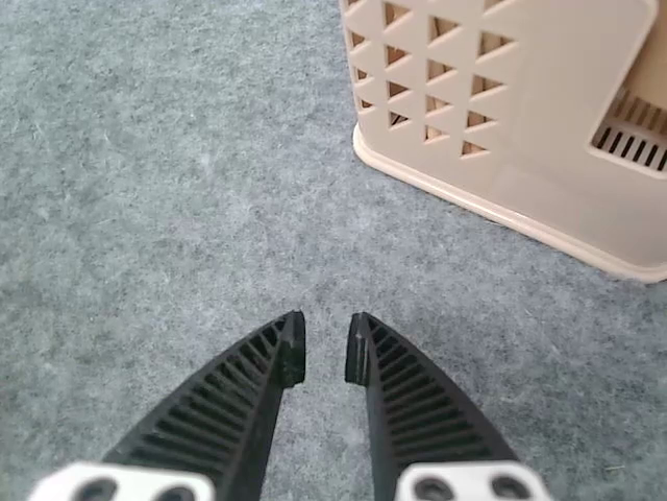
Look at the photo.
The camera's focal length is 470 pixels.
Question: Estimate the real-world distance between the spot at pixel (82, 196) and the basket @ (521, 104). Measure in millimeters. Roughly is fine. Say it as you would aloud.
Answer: One hundred ninety-nine millimetres.

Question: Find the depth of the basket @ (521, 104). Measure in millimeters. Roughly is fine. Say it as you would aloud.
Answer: One hundred forty-one millimetres.

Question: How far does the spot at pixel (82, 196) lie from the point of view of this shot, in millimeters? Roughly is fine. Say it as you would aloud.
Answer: Two hundred twenty-seven millimetres.

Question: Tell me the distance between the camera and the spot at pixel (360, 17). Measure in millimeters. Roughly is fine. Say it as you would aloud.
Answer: One hundred fifty-one millimetres.

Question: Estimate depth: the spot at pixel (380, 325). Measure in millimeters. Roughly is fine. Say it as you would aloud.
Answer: One hundred twenty-eight millimetres.

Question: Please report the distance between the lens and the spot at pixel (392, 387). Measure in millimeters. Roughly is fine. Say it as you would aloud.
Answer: One hundred five millimetres.

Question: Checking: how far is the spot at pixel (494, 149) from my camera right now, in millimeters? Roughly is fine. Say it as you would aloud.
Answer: One hundred sixty-four millimetres.

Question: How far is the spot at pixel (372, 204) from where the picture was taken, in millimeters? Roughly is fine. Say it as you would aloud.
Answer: Two hundred seven millimetres.

